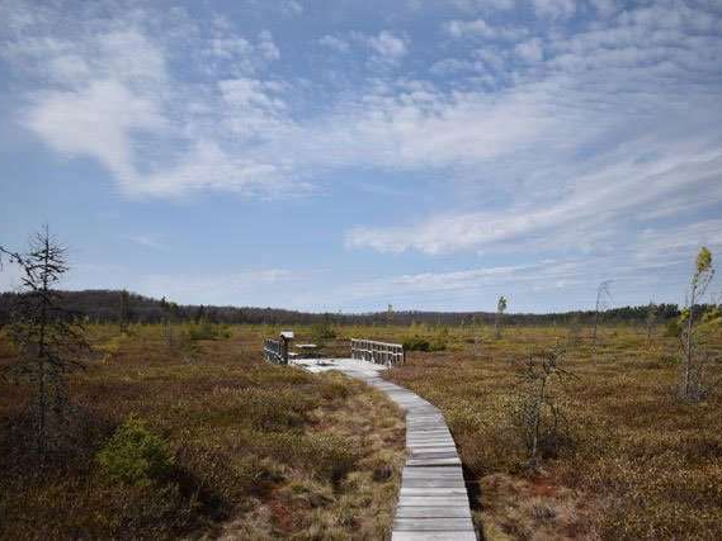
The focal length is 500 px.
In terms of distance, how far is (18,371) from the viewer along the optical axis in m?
7.78

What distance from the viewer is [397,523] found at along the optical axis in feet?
21.5

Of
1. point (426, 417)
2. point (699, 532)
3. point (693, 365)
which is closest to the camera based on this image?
point (699, 532)

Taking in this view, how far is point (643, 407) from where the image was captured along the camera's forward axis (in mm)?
13586

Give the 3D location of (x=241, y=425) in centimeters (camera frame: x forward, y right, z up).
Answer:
(1234, -289, -377)

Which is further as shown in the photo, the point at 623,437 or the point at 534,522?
the point at 623,437

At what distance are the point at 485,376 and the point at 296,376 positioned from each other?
24.3 feet

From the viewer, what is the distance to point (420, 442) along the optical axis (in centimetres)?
1053

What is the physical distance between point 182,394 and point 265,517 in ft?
29.5

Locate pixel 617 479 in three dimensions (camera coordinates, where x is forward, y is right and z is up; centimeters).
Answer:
(817, 420, -344)

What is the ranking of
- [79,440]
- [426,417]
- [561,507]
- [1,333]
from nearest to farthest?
[561,507]
[79,440]
[426,417]
[1,333]

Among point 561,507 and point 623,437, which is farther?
point 623,437

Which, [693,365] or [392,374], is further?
[392,374]

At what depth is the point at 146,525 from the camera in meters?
6.62

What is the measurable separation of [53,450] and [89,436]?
1.52 metres

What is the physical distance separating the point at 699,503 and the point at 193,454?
26.9 ft

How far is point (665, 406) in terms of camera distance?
13.7m

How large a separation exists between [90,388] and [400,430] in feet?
33.8

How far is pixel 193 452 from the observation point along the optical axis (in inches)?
368

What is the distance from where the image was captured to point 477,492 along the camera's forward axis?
338 inches

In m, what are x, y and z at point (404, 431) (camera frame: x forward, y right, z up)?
(12.26, 1.06, -3.93)

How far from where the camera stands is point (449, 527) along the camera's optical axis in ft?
20.8

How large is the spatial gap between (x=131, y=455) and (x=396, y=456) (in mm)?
5062
